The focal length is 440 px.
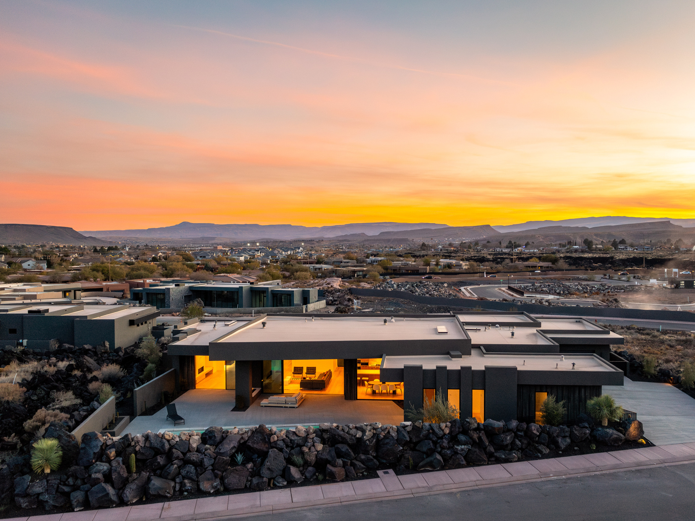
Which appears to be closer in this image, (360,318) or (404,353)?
(404,353)

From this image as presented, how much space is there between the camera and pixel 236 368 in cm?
1579

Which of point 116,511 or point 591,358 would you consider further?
point 591,358

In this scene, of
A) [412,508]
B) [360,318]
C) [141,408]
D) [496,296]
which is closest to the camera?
[412,508]

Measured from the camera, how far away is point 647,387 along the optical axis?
17.6 m

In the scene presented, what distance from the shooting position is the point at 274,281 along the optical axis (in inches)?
2041

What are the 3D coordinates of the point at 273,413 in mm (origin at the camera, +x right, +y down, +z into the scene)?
(-2467, 5119, 14924)

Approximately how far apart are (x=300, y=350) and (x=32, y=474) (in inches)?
312

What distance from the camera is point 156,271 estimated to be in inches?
2851

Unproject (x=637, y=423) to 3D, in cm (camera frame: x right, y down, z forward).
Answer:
(831, 469, 1239)

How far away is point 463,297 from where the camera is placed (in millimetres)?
53299

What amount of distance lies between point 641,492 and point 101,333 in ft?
81.8

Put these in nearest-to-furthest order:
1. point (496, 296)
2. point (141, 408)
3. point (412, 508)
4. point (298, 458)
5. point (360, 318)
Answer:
point (412, 508), point (298, 458), point (141, 408), point (360, 318), point (496, 296)

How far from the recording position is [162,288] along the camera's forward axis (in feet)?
136

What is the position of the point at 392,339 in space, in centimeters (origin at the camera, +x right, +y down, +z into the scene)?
(166, 293, 1626)

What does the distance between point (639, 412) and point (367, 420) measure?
365 inches

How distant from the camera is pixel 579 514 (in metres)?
9.05

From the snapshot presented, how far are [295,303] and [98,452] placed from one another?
96.2 ft

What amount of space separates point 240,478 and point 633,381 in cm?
1665

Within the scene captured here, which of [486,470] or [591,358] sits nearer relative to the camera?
[486,470]

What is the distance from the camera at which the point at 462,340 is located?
53.0 feet

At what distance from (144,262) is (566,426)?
3193 inches

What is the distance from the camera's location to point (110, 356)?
2285cm
